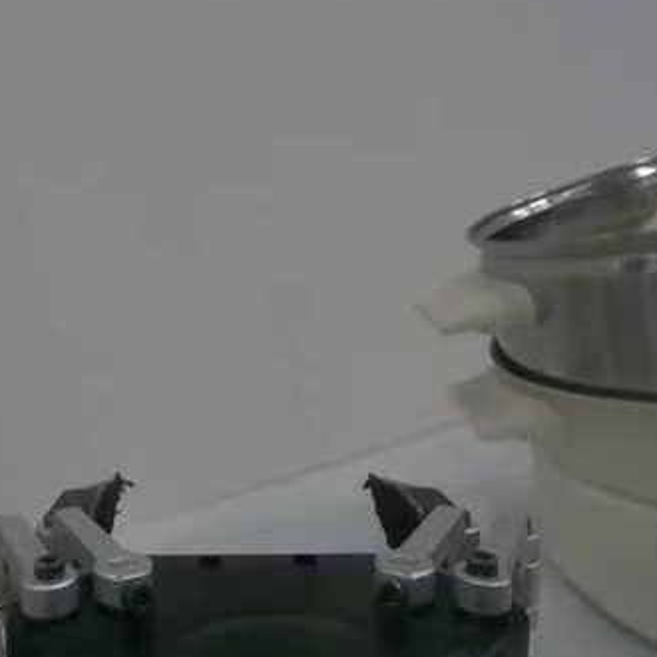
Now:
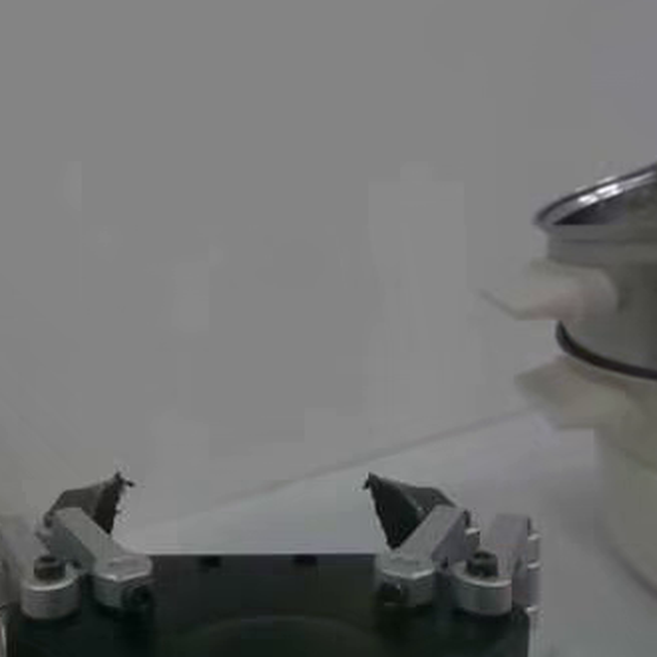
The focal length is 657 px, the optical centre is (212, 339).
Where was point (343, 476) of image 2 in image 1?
[298, 485]
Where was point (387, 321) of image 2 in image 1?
[341, 330]
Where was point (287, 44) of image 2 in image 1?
[239, 57]
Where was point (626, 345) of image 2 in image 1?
[548, 358]
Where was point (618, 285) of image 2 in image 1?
[536, 301]
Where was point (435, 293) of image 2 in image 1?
[388, 302]
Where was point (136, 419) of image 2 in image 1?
[93, 428]
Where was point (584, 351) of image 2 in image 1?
[513, 363]
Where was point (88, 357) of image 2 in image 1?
[45, 367]
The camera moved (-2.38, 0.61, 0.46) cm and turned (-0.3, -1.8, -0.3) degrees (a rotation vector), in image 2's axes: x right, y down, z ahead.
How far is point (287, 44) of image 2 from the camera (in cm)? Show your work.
Match in image 1: (239, 57)
Lens distortion: small
With the camera's turn undone = (239, 57) rotated by (0.3, 1.8, 0.3) degrees = (261, 53)
Parallax in x = 261 - 287 = -26 px
Pixels from centre = 261 - 212 = 49 px
Depth = (focal length * move right - pixels from centre * move ahead) / parallax = (657 * (-2.38) - 49 * 0.46) / (-26) = (-1563.66 - 22.54) / (-26) = -1586.2 / (-26) = 61.0 cm
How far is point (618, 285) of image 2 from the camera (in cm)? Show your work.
Match in image 1: (536, 301)
Lens distortion: small
With the camera's turn undone = (536, 301) rotated by (0.3, 1.8, 0.3) degrees = (562, 299)
Parallax in x = 562 - 618 = -56 px
Pixels from centre = 562 - 212 = 350 px
Depth = (focal length * move right - pixels from centre * move ahead) / parallax = (657 * (-2.38) - 350 * 0.46) / (-56) = (-1563.66 - 161) / (-56) = -1724.66 / (-56) = 30.8 cm
